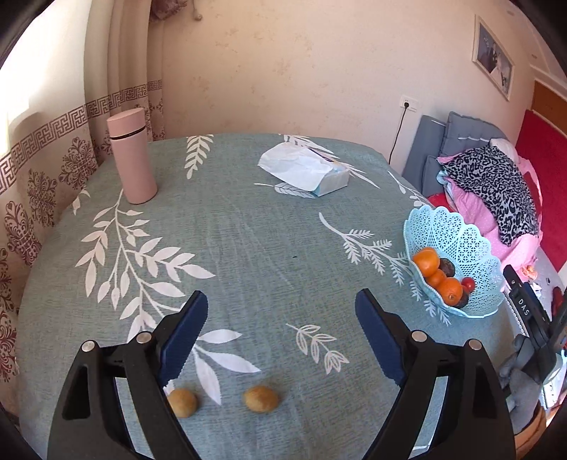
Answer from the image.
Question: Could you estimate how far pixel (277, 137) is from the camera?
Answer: 51.2 cm.

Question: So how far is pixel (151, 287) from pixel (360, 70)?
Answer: 140.1 cm.

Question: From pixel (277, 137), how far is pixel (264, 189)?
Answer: 20.9 cm.

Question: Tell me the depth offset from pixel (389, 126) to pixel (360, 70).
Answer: -29.1 cm.

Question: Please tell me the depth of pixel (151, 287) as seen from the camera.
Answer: 21.9 cm.

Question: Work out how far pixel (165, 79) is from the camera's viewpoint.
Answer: 78.1 cm.

